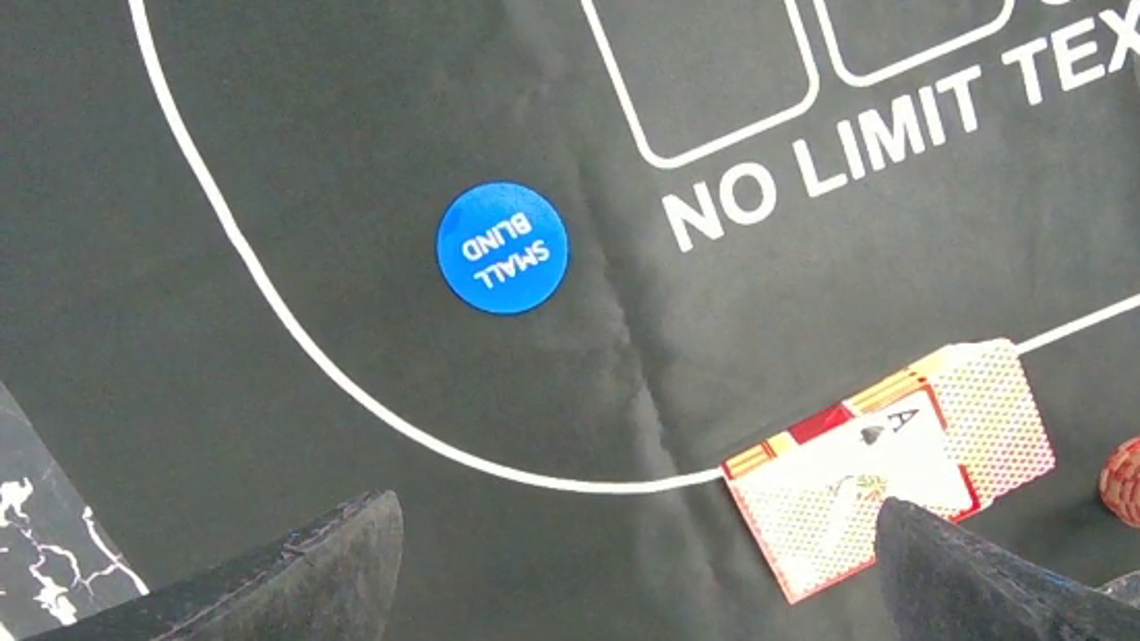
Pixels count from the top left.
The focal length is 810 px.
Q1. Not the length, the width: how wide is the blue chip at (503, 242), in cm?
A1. ~4.9 cm.

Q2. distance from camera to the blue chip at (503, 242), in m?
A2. ~0.308 m.

